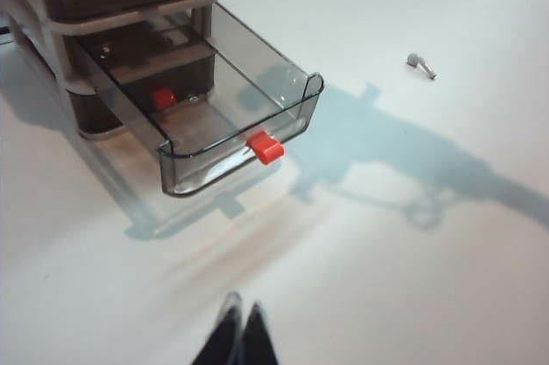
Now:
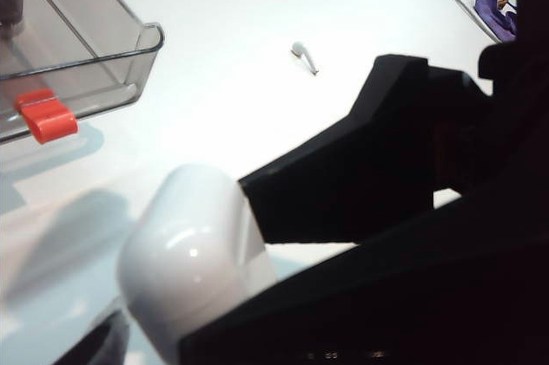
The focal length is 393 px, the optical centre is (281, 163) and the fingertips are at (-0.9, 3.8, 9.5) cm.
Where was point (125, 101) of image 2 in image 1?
[299, 130]
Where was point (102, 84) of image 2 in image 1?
[284, 121]
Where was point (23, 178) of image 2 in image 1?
[239, 193]
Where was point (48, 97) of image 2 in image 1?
[264, 134]
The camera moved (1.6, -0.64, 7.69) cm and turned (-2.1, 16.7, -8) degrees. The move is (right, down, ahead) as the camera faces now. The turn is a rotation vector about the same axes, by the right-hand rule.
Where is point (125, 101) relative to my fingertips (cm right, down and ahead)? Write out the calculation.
Same point in image 1: (299, 130)
Lens distortion: small
Corrected for the turn = (299, 130) rotated by (2.1, -16.7, 8) degrees = (188, 109)
Parallax in x = 188 - 125 = 63 px
Pixels from centre = 188 - 281 = -93 px
Depth = (focal length × move right - pixels from centre × move ahead) / parallax = (393 × 1.6 - (-93) × 7.69) / 63 = (628.8 - (-715.17)) / 63 = 1343.97 / 63 = 21.3 cm
Right of the camera = (x - centre x) × depth / focal length = (125 - 281) × 21.3 / 393 = -8.5 cm
Down from the camera = (y - centre y) × depth / focal length = (101 - 163) × 21.3 / 393 = -3.4 cm
From the fingertips = (right, down, depth) - fingertips = (-8.5, -3.4, 21.3) - (-0.9, 3.8, 9.5) = (-7.6, -7.2, 11.8) cm
Between the fingers? no
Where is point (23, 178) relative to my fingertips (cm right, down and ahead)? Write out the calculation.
Same point in image 1: (239, 193)
Lens distortion: small
Corrected for the turn = (239, 193) rotated by (2.1, -16.7, 8) degrees = (113, 165)
Parallax in x = 113 - 23 = 90 px
Pixels from centre = 113 - 281 = -168 px
Depth = (focal length × move right - pixels from centre × move ahead) / parallax = (393 × 1.6 - (-168) × 7.69) / 90 = (628.8 - (-1291.92)) / 90 = 1920.72 / 90 = 21.3 cm
Right of the camera = (x - centre x) × depth / focal length = (23 - 281) × 21.3 / 393 = -14.0 cm
Down from the camera = (y - centre y) × depth / focal length = (178 - 163) × 21.3 / 393 = 0.8 cm
From the fingertips = (right, down, depth) - fingertips = (-14.0, 0.8, 21.3) - (-0.9, 3.8, 9.5) = (-13.1, -3.0, 11.8) cm
Between the fingers? no
